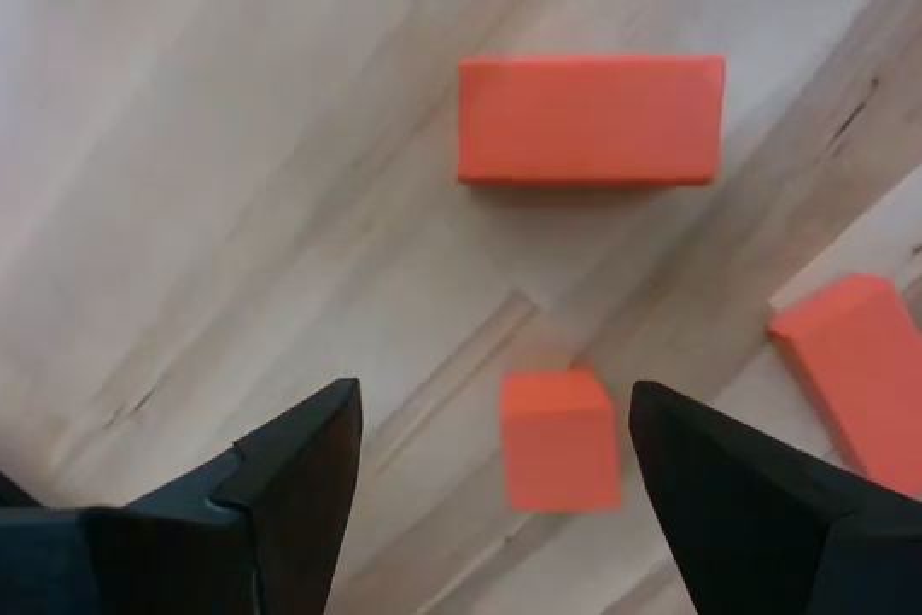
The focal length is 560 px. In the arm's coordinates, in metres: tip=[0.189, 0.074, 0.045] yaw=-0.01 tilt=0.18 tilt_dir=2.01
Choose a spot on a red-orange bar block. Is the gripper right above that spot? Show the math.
Red-orange bar block: pixel (569, 120)
Where the gripper would land: (511, 345)
Offset right in the image ≈ 0.012 m
Offset up in the image ≈ 0.058 m
Image right, in the arm's axes = (cos(yaw), sin(yaw)) = (cos(-0.01), sin(-0.01)) = (1.000, -0.010)
Image up, in the arm's axes = (-sin(yaw), cos(yaw)) = (0.010, 1.000)
Move = offset right · image right + offset up · image up = 0.012 · (1.000, -0.010) + 0.058 · (0.010, 1.000) = (0.013, 0.058) m
Target = tip + move = (0.189, 0.074) + (0.013, 0.058) = (0.202, 0.132) m
Length of the move = √(0.013² + 0.058²) = 0.059 m
Lined up (within 0.02 m)? 0.059 ≥ 0.02, so no
